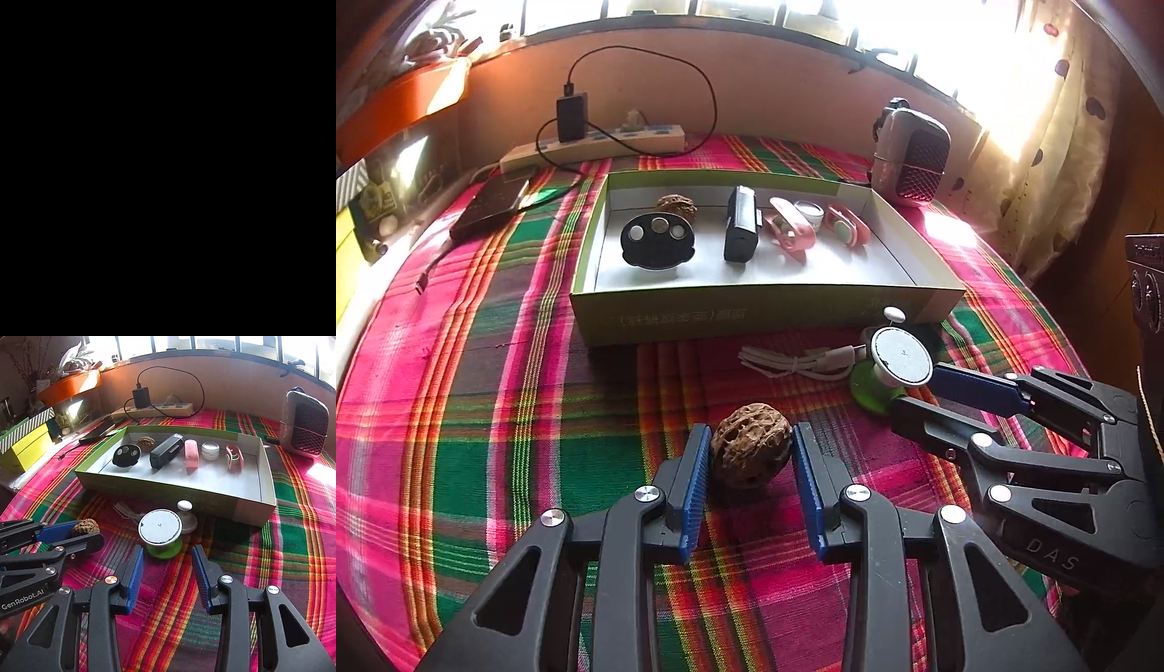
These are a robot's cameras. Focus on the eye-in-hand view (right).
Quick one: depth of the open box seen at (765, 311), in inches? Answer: 6.1 in
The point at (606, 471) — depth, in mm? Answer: 112 mm
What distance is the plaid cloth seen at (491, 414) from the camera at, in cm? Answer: 11.3 cm
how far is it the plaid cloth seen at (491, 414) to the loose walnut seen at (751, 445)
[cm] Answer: 12.3 cm
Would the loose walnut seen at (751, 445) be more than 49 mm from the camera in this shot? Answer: Yes
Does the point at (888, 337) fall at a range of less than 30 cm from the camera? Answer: Yes
